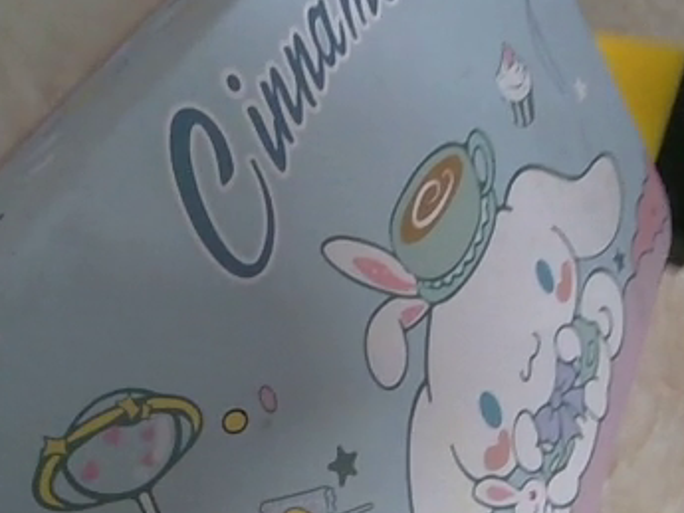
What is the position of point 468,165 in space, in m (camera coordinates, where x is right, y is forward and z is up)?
(0.023, 0.147, 0.017)

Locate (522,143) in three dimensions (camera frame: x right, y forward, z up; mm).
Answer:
(36, 161, 23)

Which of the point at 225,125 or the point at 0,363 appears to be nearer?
the point at 0,363

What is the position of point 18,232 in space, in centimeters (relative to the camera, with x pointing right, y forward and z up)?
(-3.5, 8.5, 0.3)

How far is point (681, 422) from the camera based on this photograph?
388 millimetres

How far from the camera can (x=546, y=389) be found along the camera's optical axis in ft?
0.514

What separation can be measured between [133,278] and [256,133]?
29 mm

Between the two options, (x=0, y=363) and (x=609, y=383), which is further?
(x=609, y=383)

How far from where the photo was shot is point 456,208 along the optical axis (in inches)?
5.58

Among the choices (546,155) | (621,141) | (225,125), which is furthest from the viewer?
(621,141)

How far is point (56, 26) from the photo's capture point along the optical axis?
6.87 inches

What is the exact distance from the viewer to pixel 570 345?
6.55 inches

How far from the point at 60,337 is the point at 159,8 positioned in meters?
0.131

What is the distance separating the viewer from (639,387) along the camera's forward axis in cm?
35.9

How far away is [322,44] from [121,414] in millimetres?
64

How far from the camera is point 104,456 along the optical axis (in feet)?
0.284

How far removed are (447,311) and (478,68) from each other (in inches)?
1.92

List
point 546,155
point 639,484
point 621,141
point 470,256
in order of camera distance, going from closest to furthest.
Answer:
point 470,256 → point 546,155 → point 621,141 → point 639,484

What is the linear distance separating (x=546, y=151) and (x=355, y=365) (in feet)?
0.246

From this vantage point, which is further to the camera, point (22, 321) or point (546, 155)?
point (546, 155)

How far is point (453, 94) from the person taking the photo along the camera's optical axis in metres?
0.145

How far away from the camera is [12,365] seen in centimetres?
8.1
